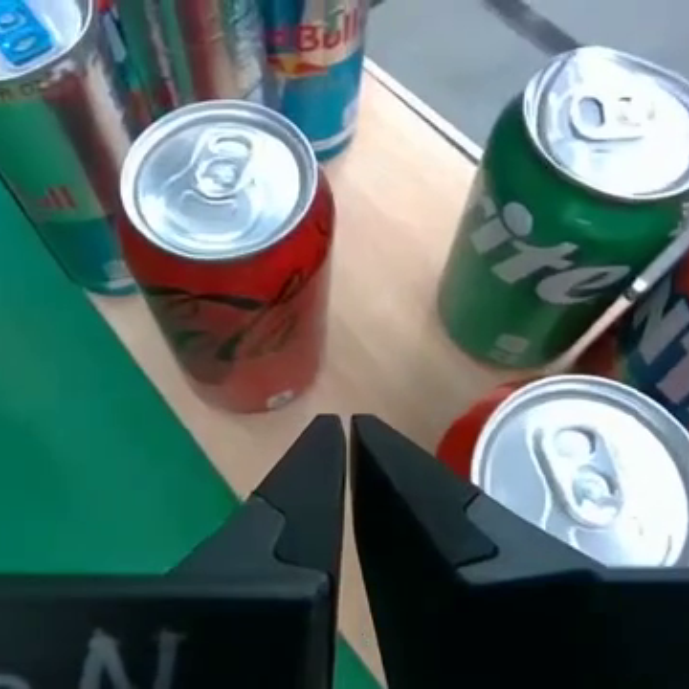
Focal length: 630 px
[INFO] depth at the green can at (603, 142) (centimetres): 17.5
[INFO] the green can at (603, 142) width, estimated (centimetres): 5.9
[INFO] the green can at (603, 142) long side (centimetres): 12.5
